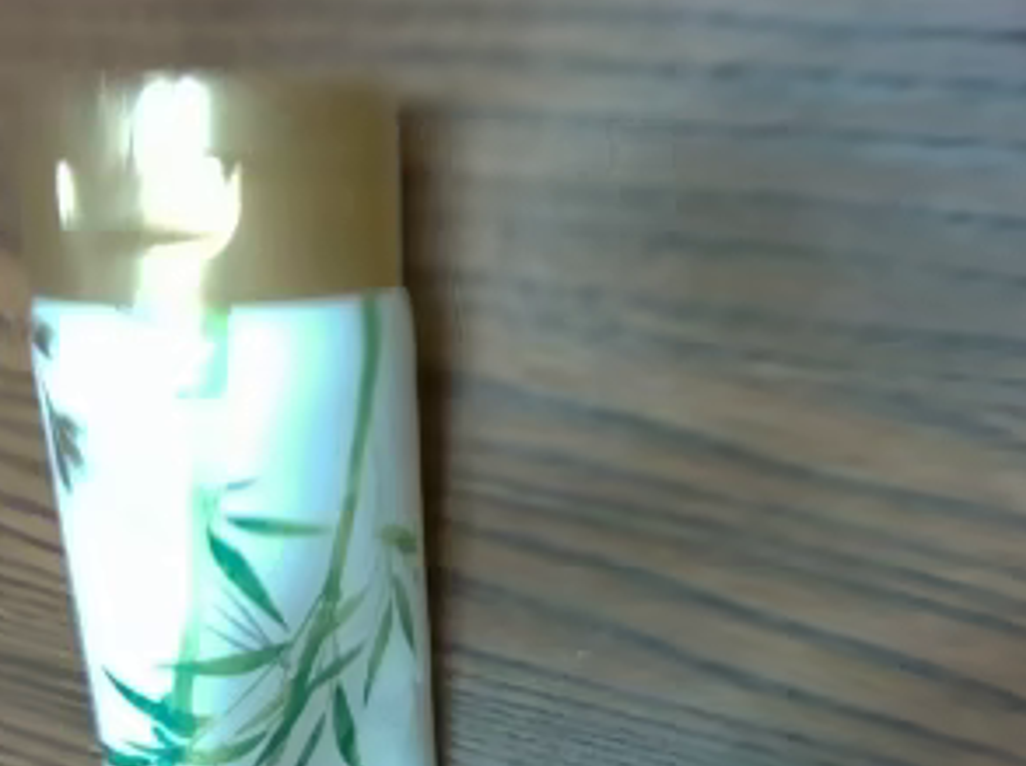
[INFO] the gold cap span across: 2.6 cm
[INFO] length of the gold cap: 4.6 cm
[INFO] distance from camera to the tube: 13.3 cm
